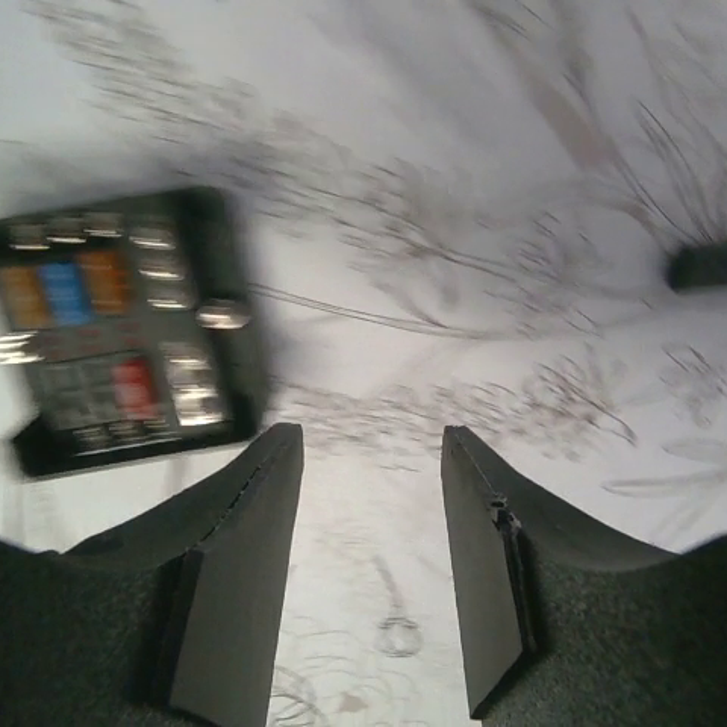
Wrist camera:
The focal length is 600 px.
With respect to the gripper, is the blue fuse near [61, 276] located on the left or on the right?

Left

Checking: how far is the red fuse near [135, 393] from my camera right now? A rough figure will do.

0.20 metres

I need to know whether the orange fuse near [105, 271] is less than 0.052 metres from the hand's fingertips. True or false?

False

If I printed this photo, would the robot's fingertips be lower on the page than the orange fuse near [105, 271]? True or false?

True

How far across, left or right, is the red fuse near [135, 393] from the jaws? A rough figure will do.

Left by 0.08 metres

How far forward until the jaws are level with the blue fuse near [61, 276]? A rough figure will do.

0.06 metres

